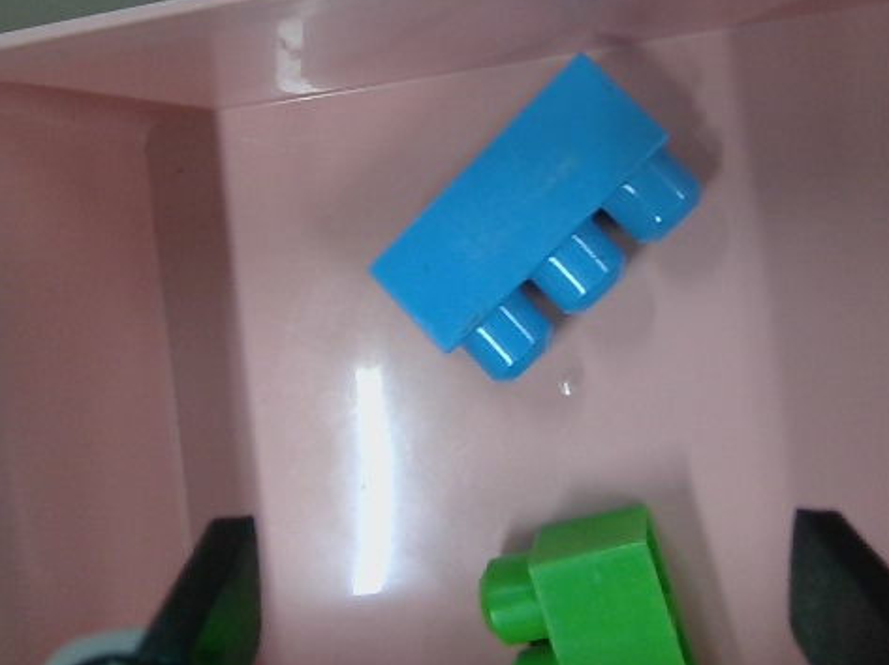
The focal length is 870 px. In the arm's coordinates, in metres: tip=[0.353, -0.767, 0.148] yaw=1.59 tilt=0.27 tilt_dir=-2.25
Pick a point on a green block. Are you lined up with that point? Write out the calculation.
Green block: at (591, 594)
Spot straight below the gripper: (577, 408)
Error right in the image ≈ 0.005 m
Error up in the image ≈ -0.051 m
Image right, in the arm's axes = (cos(yaw), sin(yaw)) = (cos(1.59), sin(1.59)) = (-0.019, 1.000)
Image up, in the arm's axes = (-sin(yaw), cos(yaw)) = (-1.000, -0.019)
Move = error right × image right + error up × image up = 0.005 × (-0.019, 1.000) + (-0.051) × (-1.000, -0.019) = (0.051, 0.006) m
Target = tip + move = (0.353, -0.767) + (0.051, 0.006) = (0.404, -0.761) m
Distance to move = √(0.051² + 0.006²) = 0.051 m
Lined up (within 0.02 m)? 0.051 ≥ 0.02, so no
